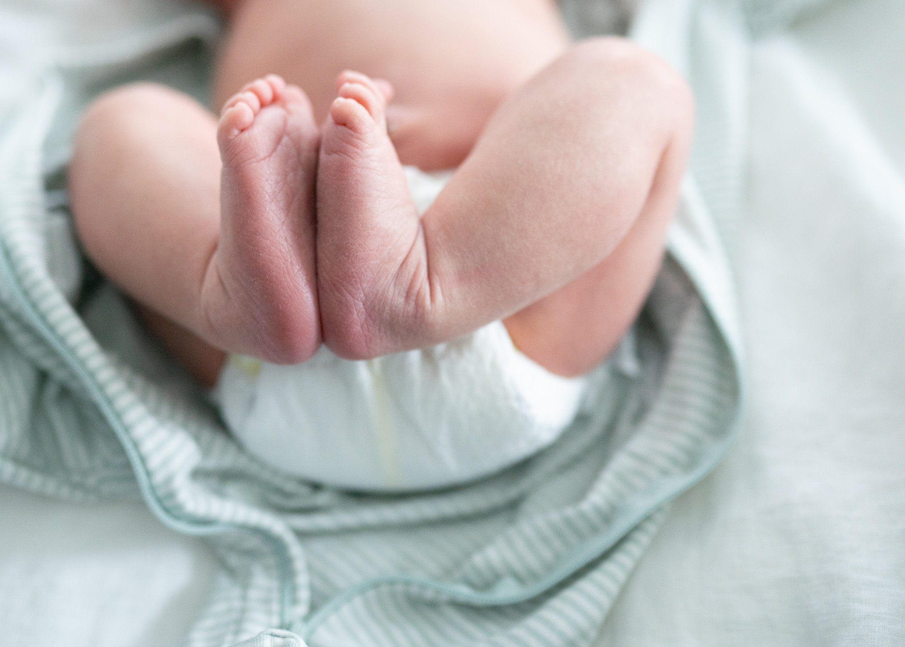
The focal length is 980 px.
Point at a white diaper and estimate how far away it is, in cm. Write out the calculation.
Position in the image: (399, 408)
Endpoints: (225, 419), (581, 394)
Size in the image = √((581 − 225)² + (419 − 394)²) = 357 px
True size ≈ 11.5 cm
Distance = focal length × true size ÷ size in the image = 980 × 11.5 ÷ 357 = 31.6 cm
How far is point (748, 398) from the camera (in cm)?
33.3
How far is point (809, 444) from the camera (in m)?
0.313
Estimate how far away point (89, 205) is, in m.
0.321
